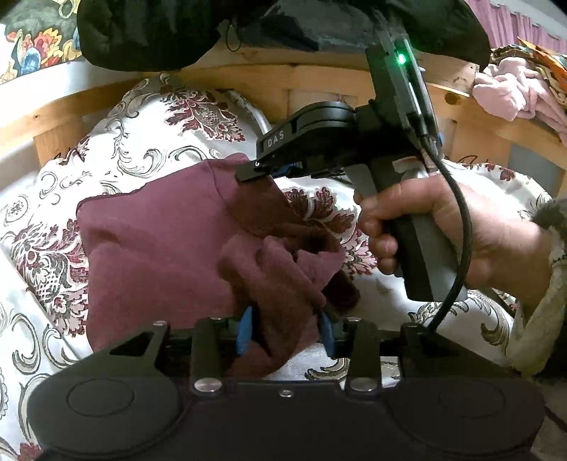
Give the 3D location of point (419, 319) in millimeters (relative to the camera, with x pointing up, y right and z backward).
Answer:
(-63, 115, -204)

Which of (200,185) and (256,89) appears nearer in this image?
(200,185)

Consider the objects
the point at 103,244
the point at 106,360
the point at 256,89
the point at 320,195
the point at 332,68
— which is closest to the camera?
the point at 106,360

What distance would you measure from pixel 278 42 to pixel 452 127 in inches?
13.56

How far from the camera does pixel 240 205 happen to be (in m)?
0.254

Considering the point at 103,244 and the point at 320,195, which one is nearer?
the point at 103,244

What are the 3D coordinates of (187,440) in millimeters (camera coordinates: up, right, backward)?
(-39, -20, -40)

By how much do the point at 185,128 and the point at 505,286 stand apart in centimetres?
42.7

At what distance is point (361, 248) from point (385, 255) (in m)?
0.115

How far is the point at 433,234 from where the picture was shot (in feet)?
0.502

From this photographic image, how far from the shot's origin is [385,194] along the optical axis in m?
0.164

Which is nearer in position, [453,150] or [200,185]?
[200,185]

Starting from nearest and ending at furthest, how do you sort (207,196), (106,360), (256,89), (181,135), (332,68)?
(106,360)
(207,196)
(181,135)
(332,68)
(256,89)

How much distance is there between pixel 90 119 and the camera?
391mm

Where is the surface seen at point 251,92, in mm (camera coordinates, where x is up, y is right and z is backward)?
(317, -73, -483)

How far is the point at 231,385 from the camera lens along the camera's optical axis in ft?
0.197

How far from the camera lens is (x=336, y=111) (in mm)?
150

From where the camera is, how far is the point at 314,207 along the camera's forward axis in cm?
30.1

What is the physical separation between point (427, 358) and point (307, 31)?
0.452m

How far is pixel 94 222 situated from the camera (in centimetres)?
22.5

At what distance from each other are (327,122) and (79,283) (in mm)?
274

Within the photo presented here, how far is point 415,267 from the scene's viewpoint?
0.528 feet

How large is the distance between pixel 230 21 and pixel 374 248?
468 mm
